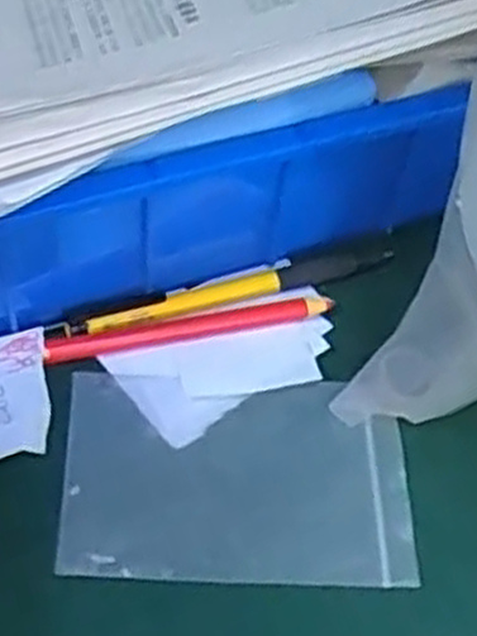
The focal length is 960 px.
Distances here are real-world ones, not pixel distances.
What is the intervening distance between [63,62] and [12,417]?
13.0 centimetres

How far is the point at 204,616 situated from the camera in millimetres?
332

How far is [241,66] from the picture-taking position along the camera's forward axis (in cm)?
31.3

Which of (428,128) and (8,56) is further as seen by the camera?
(428,128)

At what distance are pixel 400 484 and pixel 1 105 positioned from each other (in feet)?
0.645

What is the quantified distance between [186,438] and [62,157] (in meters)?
0.121

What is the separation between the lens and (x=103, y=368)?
379mm

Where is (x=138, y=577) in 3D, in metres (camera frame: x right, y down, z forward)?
(-0.035, 0.089, 0.334)

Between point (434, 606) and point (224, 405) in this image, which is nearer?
point (434, 606)

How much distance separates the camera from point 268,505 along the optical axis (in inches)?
13.95

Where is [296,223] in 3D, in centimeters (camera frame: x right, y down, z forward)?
(2.4, -3.9, 39.7)

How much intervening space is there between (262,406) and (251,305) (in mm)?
45

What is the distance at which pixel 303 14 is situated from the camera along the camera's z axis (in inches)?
12.73

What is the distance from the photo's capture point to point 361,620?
13.22 inches

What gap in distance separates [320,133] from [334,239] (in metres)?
0.074

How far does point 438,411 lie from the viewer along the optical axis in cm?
36.2

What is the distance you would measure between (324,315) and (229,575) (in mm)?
115

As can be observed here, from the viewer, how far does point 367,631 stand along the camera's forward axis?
1.097ft

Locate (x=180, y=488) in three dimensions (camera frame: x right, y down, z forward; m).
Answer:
(-0.022, 0.062, 0.356)

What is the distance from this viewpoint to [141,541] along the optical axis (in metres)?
0.340

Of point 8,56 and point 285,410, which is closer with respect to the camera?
point 8,56
